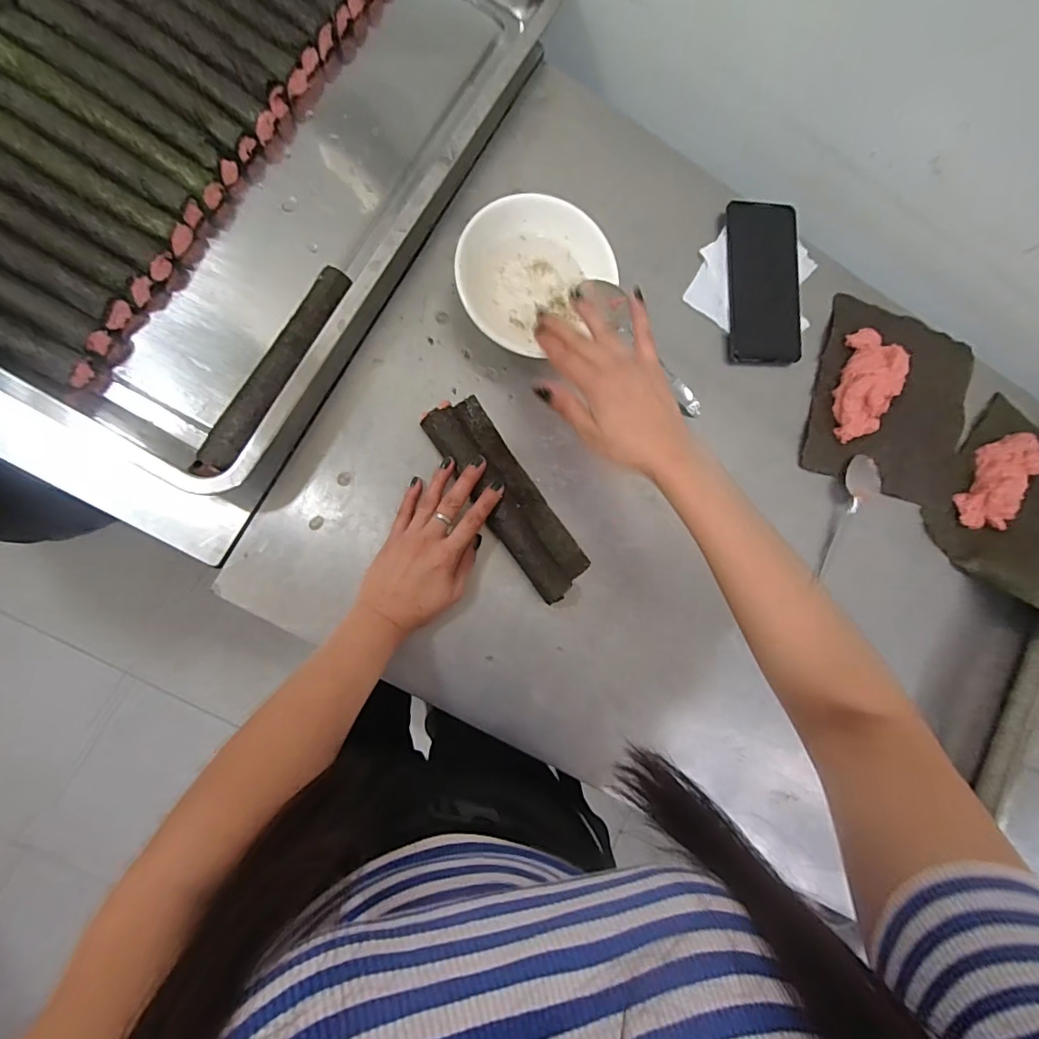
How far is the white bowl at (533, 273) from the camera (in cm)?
46.8
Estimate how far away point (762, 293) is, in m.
0.522
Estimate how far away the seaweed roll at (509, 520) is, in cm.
47.0
